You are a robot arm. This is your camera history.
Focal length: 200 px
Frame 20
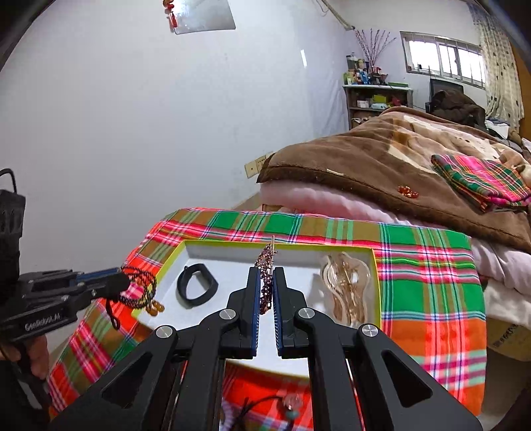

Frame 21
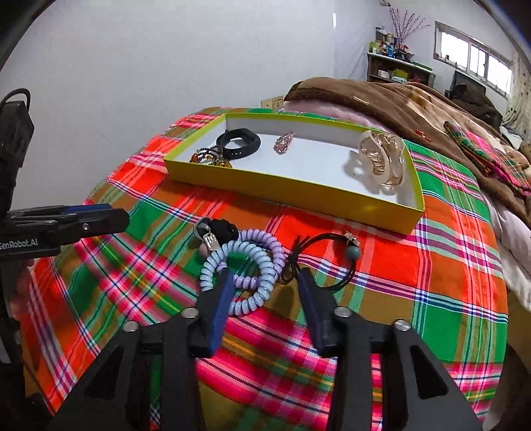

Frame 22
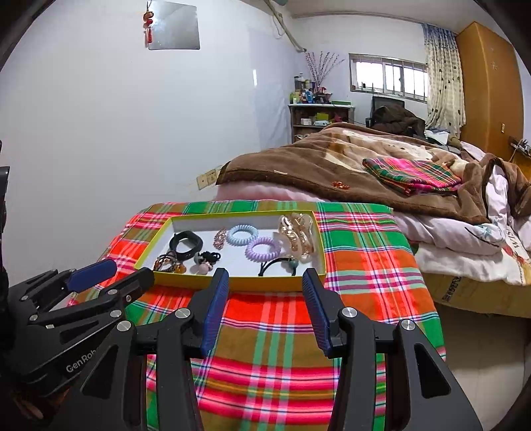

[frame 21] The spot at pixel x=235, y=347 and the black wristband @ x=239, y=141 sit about 26.6 cm from each other.
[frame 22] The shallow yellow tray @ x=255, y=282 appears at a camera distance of 24.6 cm.
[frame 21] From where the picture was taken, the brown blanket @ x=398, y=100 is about 44.7 cm away.
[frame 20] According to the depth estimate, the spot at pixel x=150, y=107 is 70.0 cm from the camera.
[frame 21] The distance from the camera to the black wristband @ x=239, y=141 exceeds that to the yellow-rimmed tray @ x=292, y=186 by 11.6 cm.
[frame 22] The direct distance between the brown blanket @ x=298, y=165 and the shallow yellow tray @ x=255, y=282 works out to 46.9 cm.
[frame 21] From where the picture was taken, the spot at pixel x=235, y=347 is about 11.3 cm away.
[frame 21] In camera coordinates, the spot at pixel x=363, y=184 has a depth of 20.3 cm.
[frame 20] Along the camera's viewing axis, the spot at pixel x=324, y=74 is 144.7 cm out.
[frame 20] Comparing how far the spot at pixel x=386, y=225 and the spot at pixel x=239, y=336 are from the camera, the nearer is the spot at pixel x=239, y=336.
